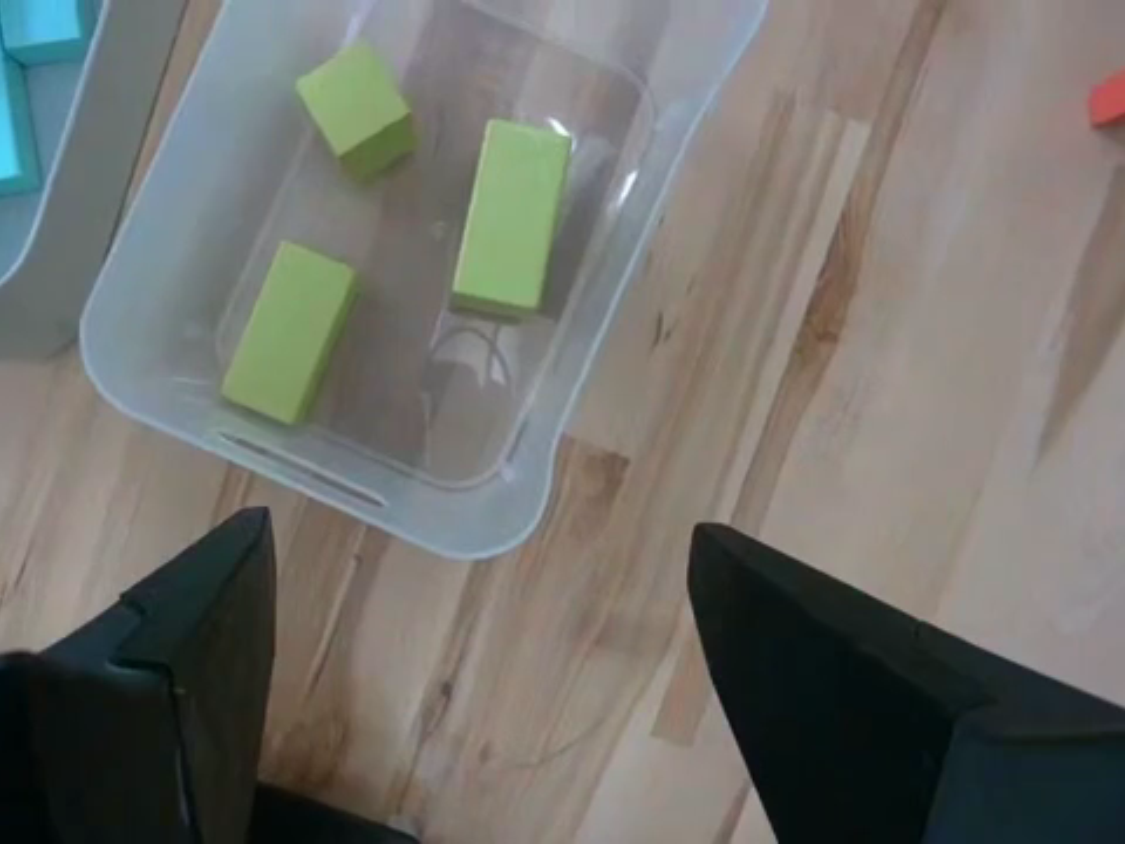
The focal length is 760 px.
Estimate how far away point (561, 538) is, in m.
0.29
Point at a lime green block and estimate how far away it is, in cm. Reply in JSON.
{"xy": [352, 97], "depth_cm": 25.7}
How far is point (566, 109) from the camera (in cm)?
29.1
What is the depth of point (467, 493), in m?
0.29
